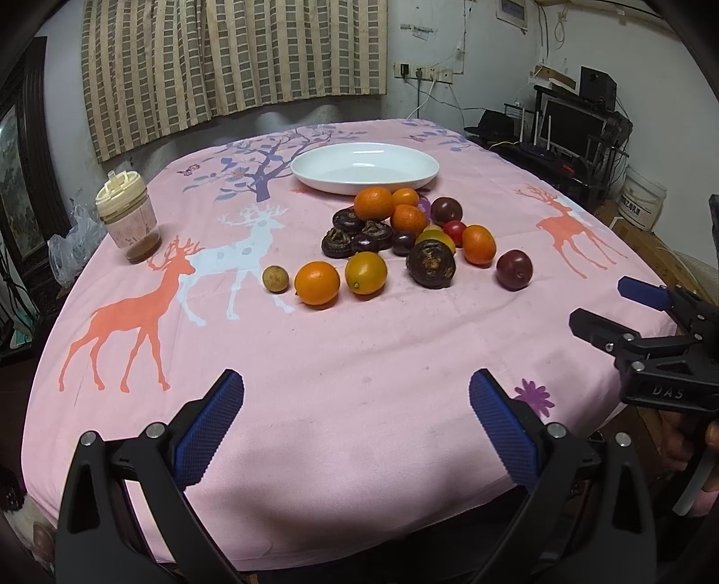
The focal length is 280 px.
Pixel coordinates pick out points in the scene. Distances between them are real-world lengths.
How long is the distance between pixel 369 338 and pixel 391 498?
0.12 m

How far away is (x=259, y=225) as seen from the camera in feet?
1.15

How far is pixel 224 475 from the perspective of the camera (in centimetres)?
13.1

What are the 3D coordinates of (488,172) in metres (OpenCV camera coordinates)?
(0.271, -0.252, 0.480)

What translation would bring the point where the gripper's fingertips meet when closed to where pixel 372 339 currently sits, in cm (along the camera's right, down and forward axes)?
(1.3, -0.1, 8.3)

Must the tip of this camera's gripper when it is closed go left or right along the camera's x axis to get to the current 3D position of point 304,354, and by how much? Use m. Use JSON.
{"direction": "left", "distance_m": 0.039}

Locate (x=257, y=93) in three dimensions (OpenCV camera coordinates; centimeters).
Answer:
(-41.2, -85.1, 87.8)

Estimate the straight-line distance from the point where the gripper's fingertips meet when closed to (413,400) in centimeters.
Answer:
6.0

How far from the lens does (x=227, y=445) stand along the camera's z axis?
0.15 meters

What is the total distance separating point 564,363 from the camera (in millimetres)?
170

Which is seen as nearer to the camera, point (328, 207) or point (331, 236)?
point (331, 236)

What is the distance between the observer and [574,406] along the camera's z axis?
0.14 metres

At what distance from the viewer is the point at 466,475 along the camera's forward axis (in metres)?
0.13

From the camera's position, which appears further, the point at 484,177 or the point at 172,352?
the point at 484,177

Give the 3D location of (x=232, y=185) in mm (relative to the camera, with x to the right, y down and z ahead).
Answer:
(-237, -211, 464)

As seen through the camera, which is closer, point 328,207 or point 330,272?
point 330,272

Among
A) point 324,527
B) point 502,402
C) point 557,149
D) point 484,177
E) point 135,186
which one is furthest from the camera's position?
point 557,149

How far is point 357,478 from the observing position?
0.13 meters

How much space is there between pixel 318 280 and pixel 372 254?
2.13 inches

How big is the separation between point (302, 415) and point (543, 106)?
1915 mm

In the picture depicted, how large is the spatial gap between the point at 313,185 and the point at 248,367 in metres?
0.29

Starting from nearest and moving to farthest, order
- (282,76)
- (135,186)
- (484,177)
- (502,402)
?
1. (502,402)
2. (135,186)
3. (484,177)
4. (282,76)

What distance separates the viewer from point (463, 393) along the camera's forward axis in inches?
6.47

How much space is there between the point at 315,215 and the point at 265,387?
247 mm

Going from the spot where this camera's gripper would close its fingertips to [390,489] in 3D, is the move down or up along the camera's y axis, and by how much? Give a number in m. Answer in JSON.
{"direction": "down", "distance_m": 0.072}

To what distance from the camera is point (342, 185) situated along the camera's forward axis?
1.166ft

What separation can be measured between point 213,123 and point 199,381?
4.173 ft
